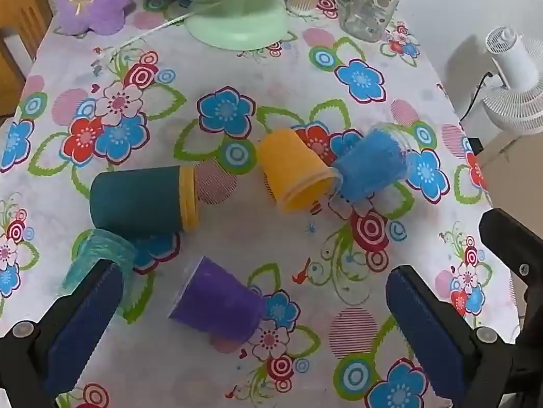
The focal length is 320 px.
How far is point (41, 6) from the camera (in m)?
0.432
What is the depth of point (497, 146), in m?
1.163
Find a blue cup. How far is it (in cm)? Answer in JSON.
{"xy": [370, 168], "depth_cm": 33.1}
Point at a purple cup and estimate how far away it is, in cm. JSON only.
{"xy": [216, 300], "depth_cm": 25.1}
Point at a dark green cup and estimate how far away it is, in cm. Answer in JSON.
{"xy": [141, 204], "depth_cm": 29.1}
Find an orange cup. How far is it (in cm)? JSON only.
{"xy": [296, 170], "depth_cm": 30.9}
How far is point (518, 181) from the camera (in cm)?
107.4
